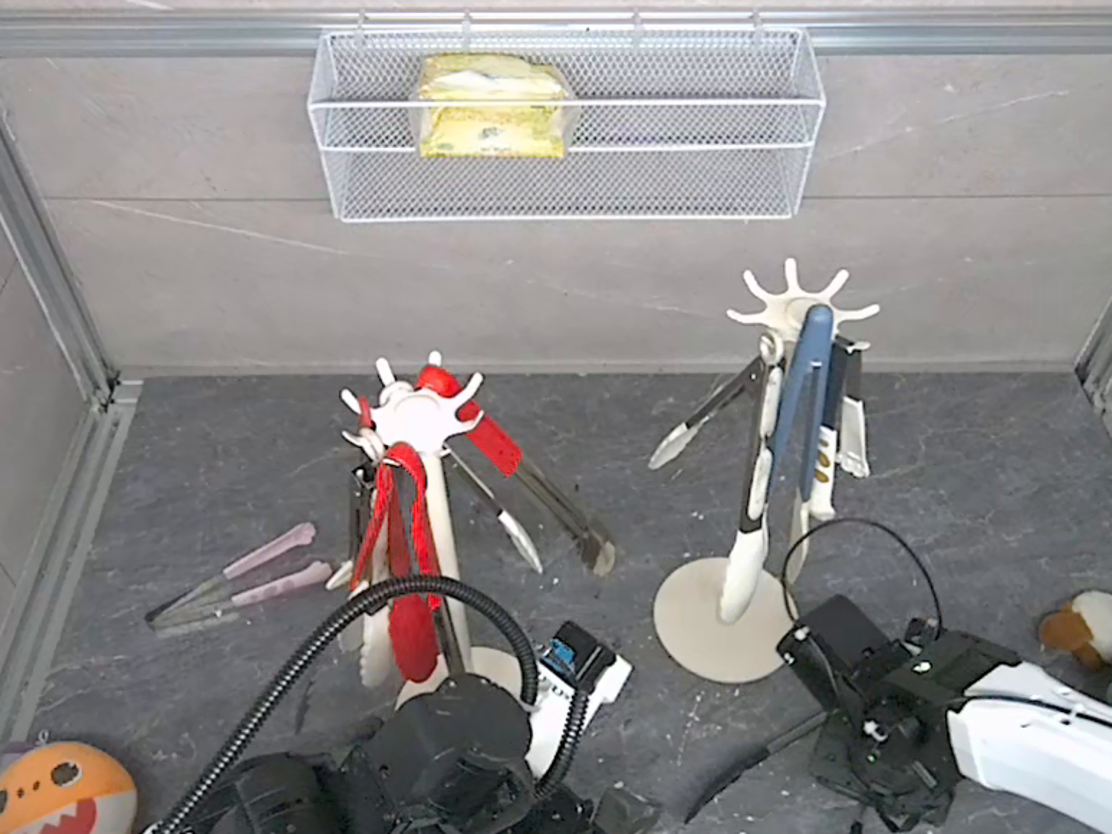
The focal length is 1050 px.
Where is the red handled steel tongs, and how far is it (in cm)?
(509, 460), 75.0 cm
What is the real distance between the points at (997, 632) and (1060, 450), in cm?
26.9
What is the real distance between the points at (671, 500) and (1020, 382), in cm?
46.1
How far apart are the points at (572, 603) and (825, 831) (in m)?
0.310
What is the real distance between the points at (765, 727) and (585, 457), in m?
0.357
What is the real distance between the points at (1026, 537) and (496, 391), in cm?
59.4
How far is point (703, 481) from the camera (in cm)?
113.2
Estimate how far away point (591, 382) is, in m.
1.234
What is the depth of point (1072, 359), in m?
1.276
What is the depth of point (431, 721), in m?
0.508
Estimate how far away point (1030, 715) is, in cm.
57.7
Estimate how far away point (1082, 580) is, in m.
1.056
